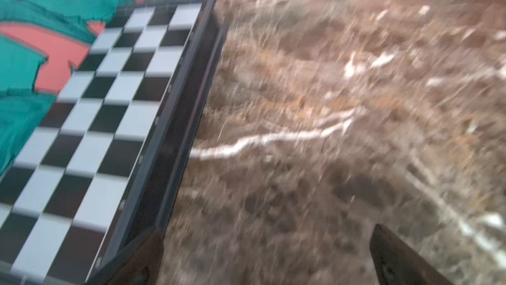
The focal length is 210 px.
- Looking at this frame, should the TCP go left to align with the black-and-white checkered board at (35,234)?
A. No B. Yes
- B. Yes
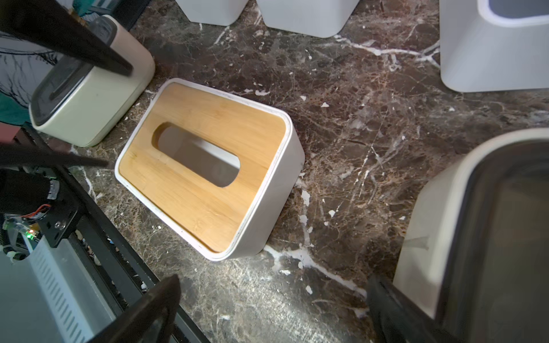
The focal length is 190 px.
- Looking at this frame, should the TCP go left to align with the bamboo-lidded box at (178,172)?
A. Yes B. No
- A. Yes
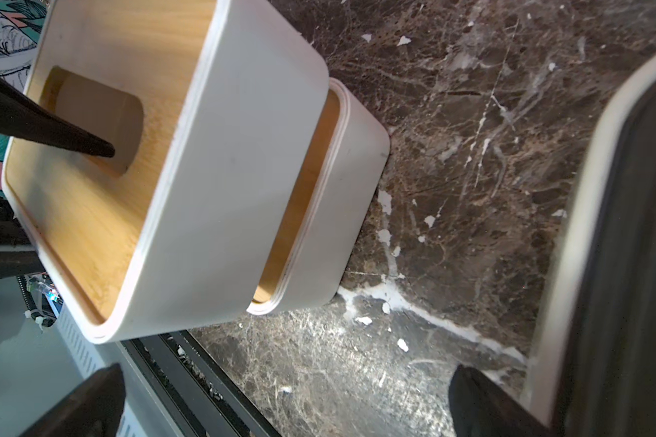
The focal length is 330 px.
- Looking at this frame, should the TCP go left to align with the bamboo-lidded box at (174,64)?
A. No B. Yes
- B. Yes
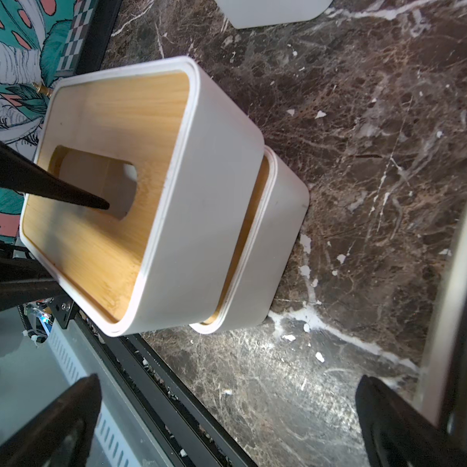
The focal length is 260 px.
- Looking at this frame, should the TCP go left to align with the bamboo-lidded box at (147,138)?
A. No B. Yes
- B. Yes
